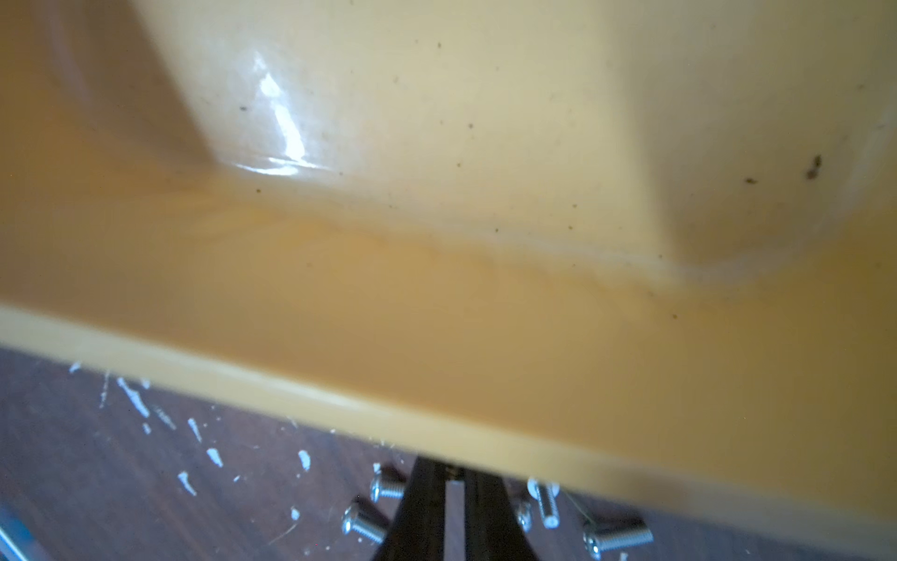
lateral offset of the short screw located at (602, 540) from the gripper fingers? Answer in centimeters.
5.6 to the right
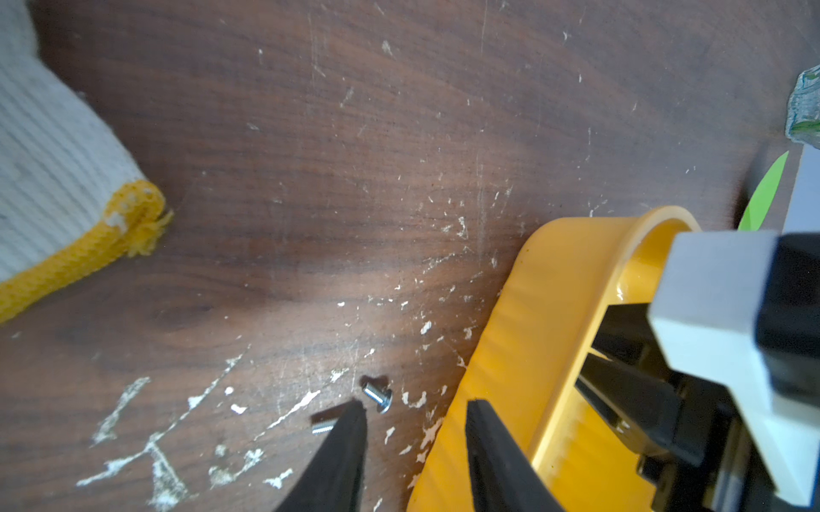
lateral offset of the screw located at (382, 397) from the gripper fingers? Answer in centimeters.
1.6 to the left
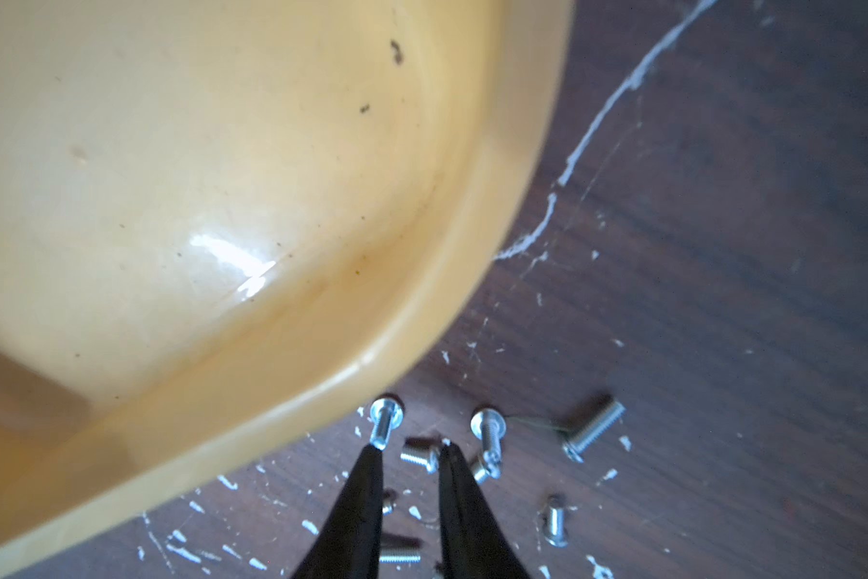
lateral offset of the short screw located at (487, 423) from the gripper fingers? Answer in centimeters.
2.8 to the right
